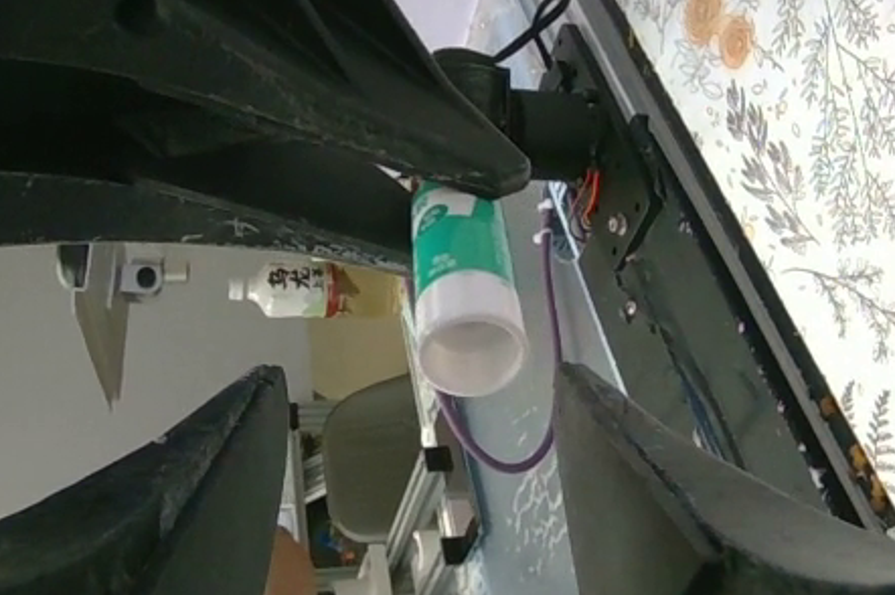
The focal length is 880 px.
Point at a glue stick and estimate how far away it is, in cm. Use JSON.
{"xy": [468, 320], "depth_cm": 14.9}
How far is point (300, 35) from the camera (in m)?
0.184
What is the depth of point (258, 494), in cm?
11.9
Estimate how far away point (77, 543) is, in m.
0.071
